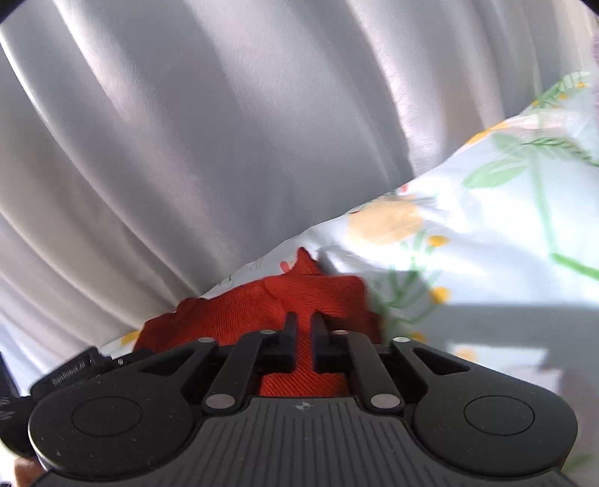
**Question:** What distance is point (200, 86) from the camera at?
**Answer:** Approximately 8.9 in.

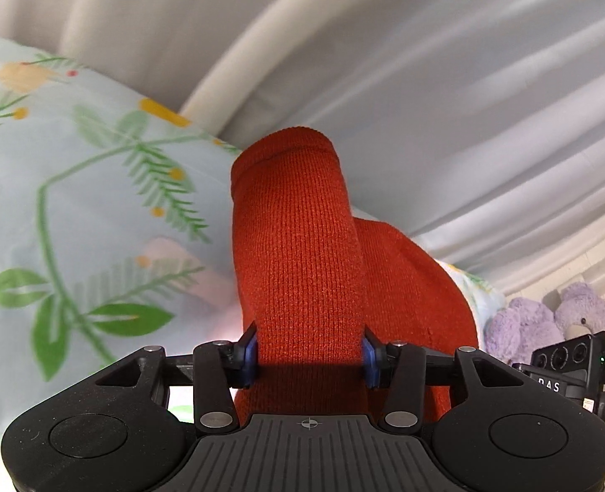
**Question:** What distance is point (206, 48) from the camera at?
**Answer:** Approximately 10.9 in.

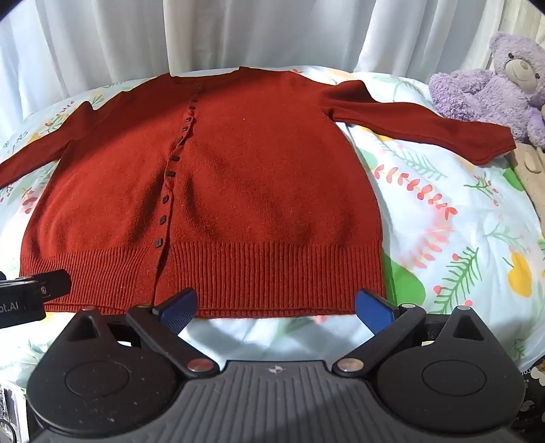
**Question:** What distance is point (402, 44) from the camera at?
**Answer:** Approximately 18.9 in.

